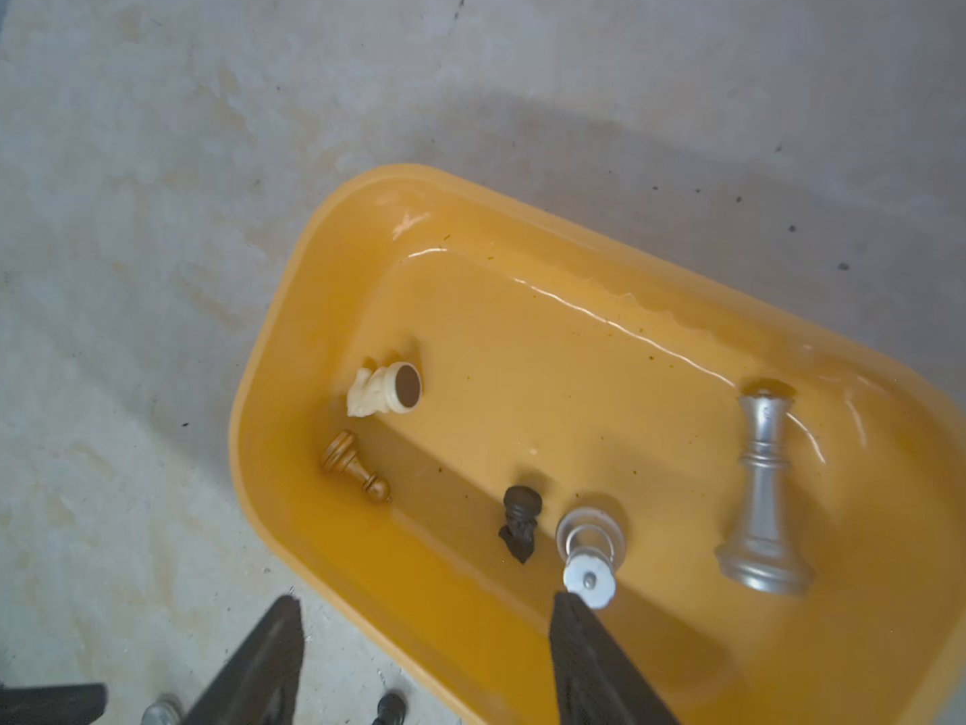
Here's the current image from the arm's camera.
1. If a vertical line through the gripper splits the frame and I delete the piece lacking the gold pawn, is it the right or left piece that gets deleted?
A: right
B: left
A
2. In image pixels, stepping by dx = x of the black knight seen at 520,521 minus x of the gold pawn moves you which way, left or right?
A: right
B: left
A
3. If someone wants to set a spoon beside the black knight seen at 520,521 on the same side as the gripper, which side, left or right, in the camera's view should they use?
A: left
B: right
A
